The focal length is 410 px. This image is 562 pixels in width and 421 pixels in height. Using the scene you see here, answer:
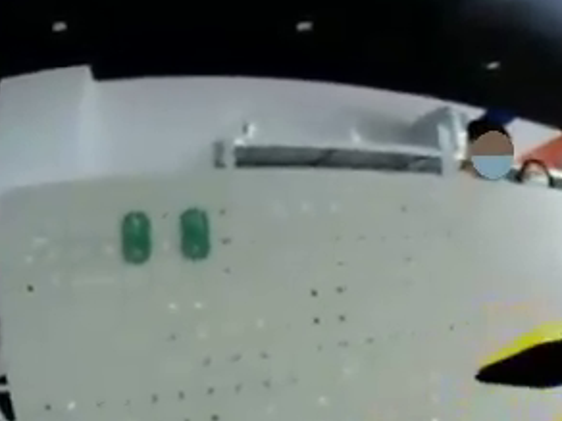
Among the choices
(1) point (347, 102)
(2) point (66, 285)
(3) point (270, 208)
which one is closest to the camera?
(2) point (66, 285)

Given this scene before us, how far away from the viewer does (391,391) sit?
0.369 metres

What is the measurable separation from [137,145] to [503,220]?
271.4 centimetres

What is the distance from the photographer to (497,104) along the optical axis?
345.8cm

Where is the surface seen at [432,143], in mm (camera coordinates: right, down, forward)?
(1137, -552, 2991)

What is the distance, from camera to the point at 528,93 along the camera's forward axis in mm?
3253

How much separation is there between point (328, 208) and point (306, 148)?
7.152 feet

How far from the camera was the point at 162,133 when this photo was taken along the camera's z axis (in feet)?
9.296

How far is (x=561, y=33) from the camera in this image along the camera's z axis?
245.4 cm

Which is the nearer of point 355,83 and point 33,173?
point 33,173

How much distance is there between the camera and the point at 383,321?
0.380 m

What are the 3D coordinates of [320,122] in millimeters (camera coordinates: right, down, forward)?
(286, -689, 3119)

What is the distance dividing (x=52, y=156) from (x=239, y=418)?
2768 millimetres

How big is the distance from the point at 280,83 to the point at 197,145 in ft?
2.619

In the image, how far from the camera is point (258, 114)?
302.5cm

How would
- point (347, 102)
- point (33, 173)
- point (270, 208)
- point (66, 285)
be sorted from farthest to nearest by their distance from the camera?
point (347, 102)
point (33, 173)
point (270, 208)
point (66, 285)

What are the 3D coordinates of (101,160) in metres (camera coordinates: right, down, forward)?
(-1.273, -0.395, 2.694)

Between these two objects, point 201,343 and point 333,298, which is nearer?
point 201,343

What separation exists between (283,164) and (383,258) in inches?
92.42

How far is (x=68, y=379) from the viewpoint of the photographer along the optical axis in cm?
30.0

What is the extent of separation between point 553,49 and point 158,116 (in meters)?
3.104

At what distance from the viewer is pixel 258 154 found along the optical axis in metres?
2.513

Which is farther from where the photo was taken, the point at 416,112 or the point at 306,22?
the point at 416,112
